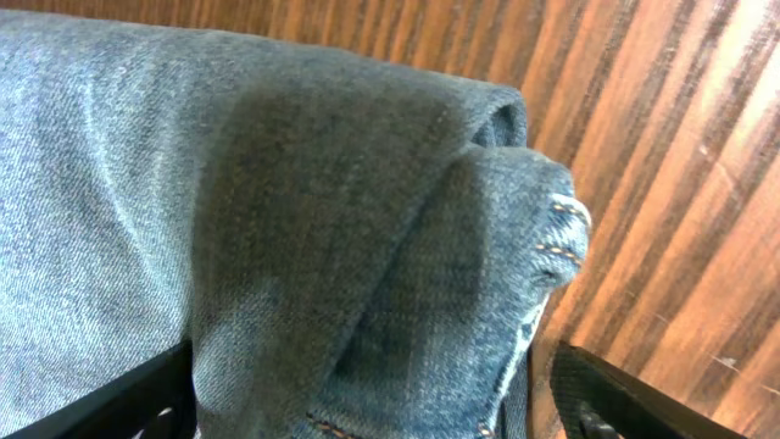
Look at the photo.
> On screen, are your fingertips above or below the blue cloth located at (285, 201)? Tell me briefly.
In the photo, the fingertips are below the blue cloth located at (285, 201).
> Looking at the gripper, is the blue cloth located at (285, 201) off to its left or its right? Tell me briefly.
Pretty sure it's left.
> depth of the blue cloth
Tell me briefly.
It's roughly 7 cm from the lens.
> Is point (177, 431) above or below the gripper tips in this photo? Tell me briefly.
Point (177, 431) appears below the gripper tips in the photo.
